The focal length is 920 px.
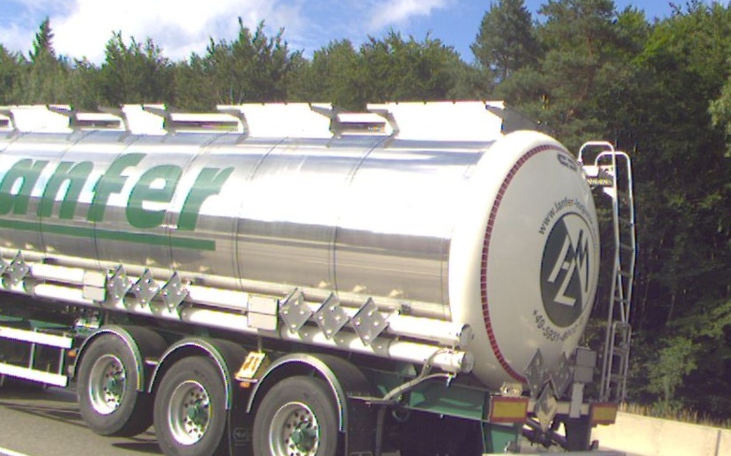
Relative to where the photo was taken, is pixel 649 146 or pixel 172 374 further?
pixel 172 374

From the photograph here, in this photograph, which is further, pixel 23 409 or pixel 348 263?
pixel 23 409

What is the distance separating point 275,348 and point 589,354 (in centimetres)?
344

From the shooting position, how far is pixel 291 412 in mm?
8314

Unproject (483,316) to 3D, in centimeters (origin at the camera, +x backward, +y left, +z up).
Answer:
(-772, -99, -71)

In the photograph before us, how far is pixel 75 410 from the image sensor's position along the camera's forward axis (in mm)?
12901

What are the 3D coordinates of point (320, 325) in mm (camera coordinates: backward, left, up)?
(-8364, 375, -837)

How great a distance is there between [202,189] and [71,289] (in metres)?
2.24

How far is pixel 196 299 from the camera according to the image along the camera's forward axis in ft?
31.0

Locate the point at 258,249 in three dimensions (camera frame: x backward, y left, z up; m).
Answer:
(-9.11, 0.98, -0.22)

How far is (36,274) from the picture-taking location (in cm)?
1101

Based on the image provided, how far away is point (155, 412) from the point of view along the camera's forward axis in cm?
964

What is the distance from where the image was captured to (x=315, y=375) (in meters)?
8.34

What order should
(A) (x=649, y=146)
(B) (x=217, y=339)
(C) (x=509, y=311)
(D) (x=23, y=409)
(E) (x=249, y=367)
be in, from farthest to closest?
1. (D) (x=23, y=409)
2. (B) (x=217, y=339)
3. (E) (x=249, y=367)
4. (A) (x=649, y=146)
5. (C) (x=509, y=311)

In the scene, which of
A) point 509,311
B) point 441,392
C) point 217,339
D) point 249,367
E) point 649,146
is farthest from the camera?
point 217,339

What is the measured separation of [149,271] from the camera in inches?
404

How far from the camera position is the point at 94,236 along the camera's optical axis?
35.4 ft

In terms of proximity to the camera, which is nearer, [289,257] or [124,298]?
[289,257]

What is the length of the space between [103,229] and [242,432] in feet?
9.85

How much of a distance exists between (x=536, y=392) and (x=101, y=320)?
6.99 metres

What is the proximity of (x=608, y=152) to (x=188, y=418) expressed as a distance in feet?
15.3

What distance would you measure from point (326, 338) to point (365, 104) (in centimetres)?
221

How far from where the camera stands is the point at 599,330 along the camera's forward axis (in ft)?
24.0
